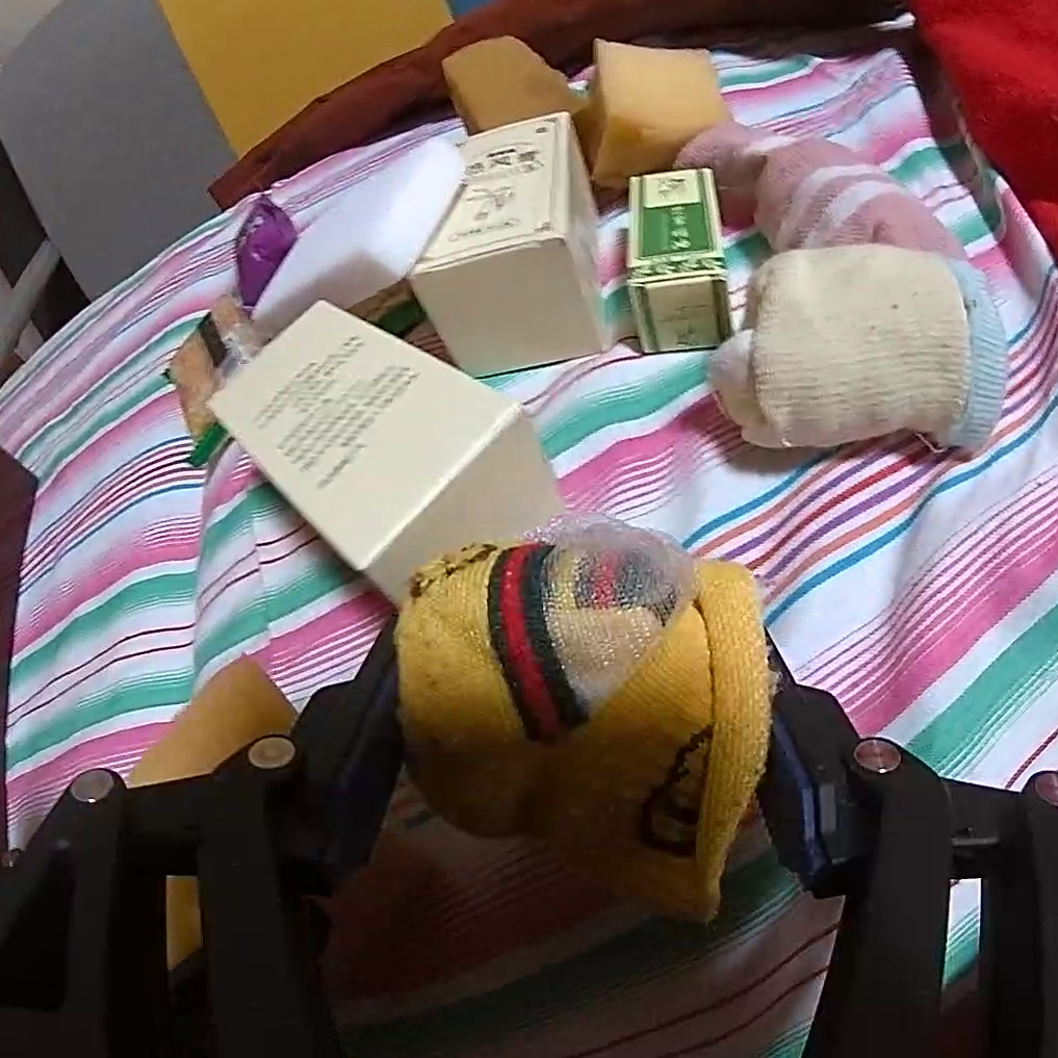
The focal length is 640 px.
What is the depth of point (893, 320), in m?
0.144
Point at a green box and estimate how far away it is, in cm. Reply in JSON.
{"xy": [675, 250], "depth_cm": 19.5}
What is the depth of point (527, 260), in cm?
18.6
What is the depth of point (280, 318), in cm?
22.2
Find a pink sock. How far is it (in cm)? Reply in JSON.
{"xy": [820, 194], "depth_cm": 18.5}
